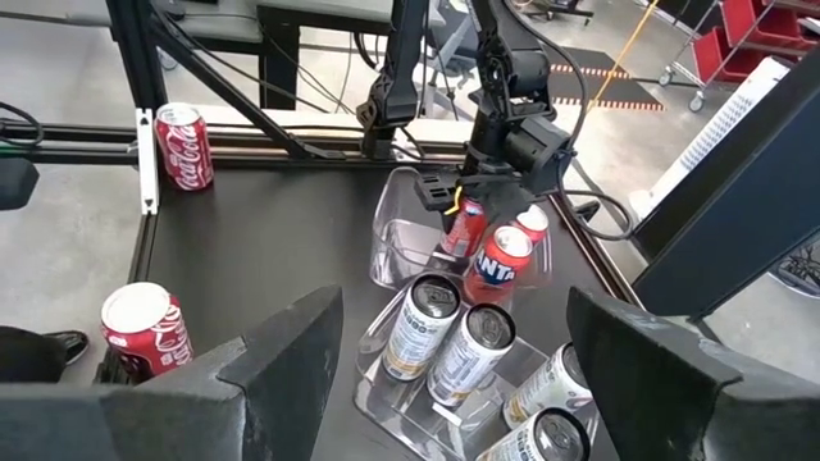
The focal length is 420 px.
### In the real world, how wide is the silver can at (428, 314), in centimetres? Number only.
5.2

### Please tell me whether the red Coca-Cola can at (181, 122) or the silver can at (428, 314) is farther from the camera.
red Coca-Cola can

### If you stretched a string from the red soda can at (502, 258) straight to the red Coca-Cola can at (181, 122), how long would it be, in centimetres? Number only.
48.2

